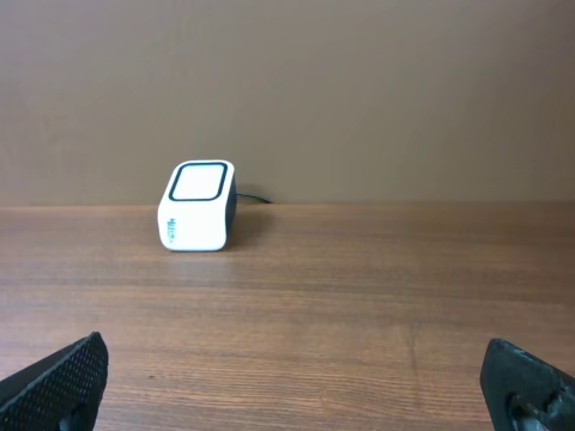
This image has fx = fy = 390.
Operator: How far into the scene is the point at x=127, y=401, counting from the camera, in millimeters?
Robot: Its depth is about 307 mm.
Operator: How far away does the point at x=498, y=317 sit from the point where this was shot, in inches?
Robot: Roughly 14.5 in.
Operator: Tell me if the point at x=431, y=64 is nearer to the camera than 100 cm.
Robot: yes
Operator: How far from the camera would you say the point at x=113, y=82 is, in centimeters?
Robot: The depth is 59.0 cm.
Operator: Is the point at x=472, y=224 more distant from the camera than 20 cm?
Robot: yes
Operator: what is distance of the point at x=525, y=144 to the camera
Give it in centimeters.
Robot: About 56.7 cm.
